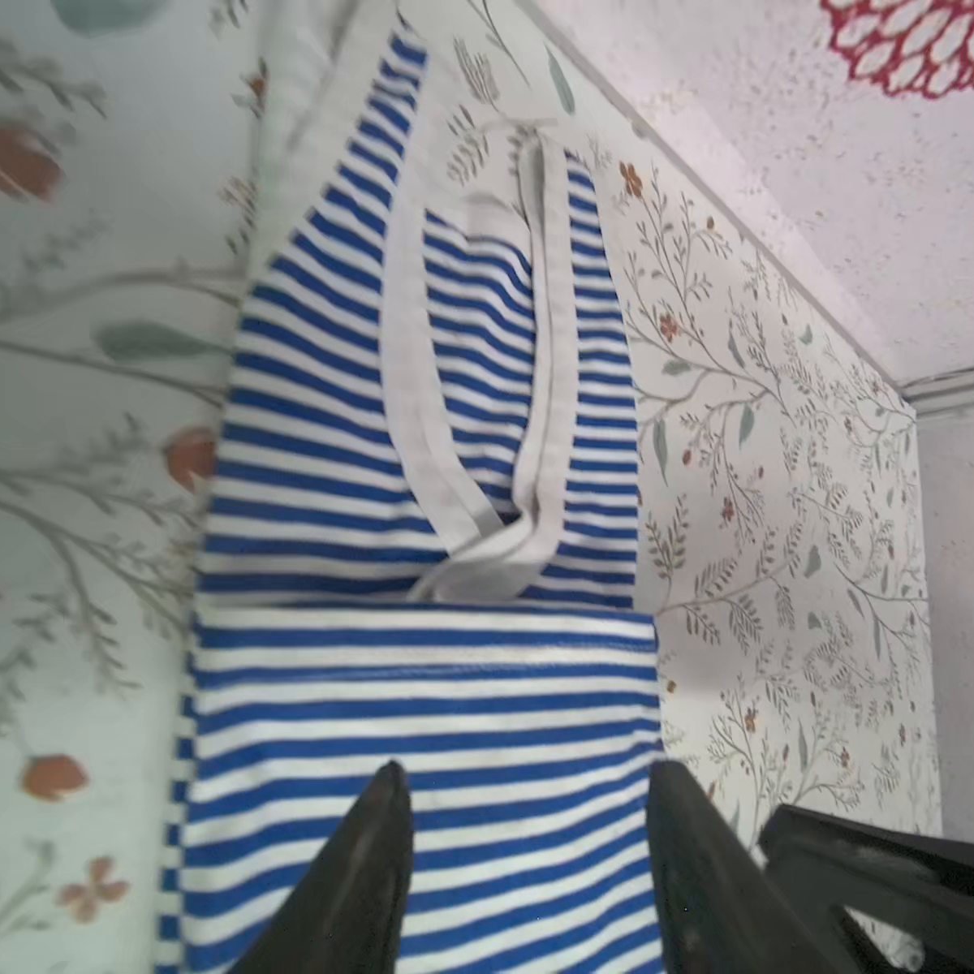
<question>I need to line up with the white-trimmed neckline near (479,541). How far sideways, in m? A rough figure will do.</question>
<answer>left by 0.02 metres</answer>
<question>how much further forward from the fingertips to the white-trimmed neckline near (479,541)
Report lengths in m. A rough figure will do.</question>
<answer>0.11 metres</answer>
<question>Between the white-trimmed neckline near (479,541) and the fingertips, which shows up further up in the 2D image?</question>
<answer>the white-trimmed neckline near (479,541)</answer>
